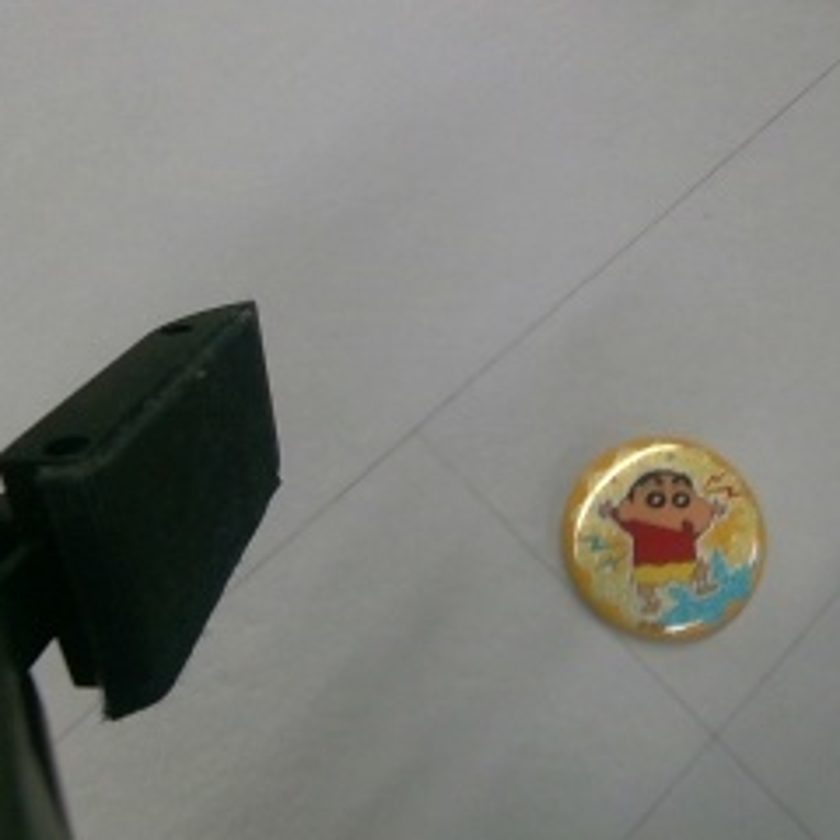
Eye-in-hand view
need width of the round cartoon badge @ (663,523)
(in mm) A rough figure will do. Spell it out. forty-three millimetres
